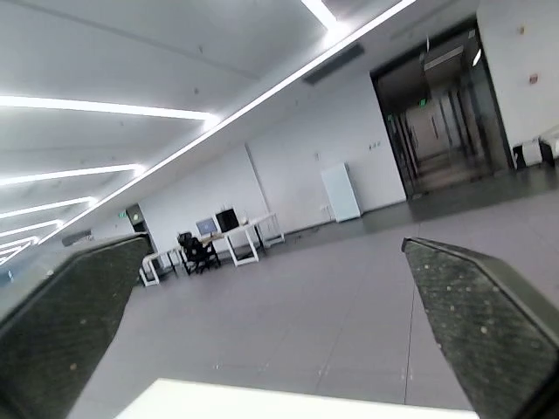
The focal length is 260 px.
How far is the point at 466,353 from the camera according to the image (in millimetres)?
66

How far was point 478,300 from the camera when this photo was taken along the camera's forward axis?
62mm

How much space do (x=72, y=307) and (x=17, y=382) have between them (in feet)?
0.054

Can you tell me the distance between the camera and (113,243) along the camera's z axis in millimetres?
77

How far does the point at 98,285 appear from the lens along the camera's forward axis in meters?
0.070

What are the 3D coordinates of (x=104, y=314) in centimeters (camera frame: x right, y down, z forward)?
(-4.7, 2.5, 7.2)

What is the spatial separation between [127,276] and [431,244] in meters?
0.095

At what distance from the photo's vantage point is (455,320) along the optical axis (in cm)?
7.0

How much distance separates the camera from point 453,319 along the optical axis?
0.232 ft

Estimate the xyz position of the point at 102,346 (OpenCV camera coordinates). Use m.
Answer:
(-0.047, 0.033, 0.071)

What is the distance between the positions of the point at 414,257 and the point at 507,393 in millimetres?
45

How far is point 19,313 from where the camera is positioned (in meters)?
0.049

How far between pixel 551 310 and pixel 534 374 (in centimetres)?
1.3

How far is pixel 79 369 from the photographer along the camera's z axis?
2.41 inches

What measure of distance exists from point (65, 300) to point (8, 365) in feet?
0.050

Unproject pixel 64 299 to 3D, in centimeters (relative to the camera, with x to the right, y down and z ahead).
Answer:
(-4.7, 1.7, 5.8)

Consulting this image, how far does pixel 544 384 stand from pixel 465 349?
0.021 m

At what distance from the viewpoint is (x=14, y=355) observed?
4.7cm
